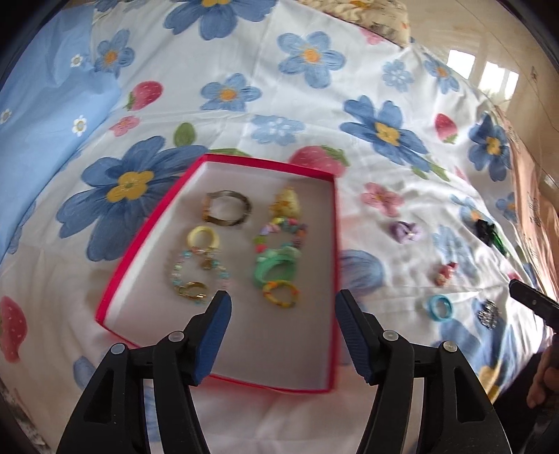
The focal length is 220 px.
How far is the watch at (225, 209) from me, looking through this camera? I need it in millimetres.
271 millimetres
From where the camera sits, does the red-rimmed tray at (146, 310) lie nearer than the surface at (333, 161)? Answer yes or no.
Yes
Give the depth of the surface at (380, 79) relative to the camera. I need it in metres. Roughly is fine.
0.44 metres
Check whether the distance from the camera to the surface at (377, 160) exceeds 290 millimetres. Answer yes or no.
Yes
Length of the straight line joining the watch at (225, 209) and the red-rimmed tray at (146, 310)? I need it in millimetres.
158 millimetres
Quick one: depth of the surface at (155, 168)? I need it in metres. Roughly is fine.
0.30 metres
